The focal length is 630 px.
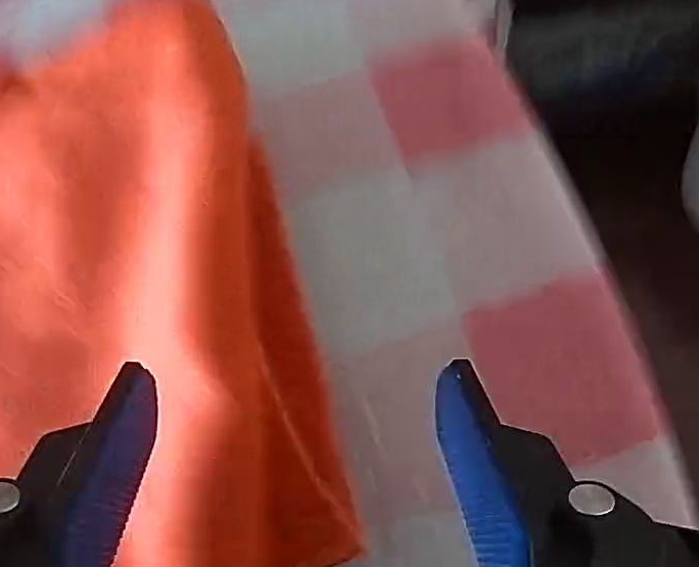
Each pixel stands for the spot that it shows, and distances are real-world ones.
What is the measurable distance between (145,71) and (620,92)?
76.0cm

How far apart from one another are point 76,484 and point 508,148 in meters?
0.175

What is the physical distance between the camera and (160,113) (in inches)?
6.88

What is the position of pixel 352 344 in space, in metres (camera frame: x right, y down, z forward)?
(0.001, 0.018, 0.184)

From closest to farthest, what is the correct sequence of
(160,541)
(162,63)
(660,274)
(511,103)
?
(160,541)
(162,63)
(511,103)
(660,274)

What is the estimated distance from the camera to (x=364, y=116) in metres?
0.223

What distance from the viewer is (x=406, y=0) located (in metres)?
0.251

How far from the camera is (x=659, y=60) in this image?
73.0cm

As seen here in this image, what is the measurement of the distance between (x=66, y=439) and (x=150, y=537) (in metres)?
0.047

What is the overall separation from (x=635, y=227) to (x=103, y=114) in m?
0.806

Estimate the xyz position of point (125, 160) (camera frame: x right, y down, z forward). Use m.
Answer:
(-0.065, -0.035, 0.173)

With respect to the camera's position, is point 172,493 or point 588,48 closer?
point 172,493

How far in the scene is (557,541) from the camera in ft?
0.244

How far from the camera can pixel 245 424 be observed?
0.132 metres

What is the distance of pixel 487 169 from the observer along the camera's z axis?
0.205m

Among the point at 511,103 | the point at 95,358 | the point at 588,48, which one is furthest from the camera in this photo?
the point at 588,48

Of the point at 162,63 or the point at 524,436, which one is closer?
the point at 524,436

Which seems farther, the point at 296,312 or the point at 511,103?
the point at 511,103

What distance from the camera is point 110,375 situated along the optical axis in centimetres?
15.1

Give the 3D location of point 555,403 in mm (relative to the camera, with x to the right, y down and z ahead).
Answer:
(57, 34, 167)

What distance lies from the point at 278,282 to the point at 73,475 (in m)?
0.092

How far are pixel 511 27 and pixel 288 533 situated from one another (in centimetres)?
67.7

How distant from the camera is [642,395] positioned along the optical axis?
163 millimetres
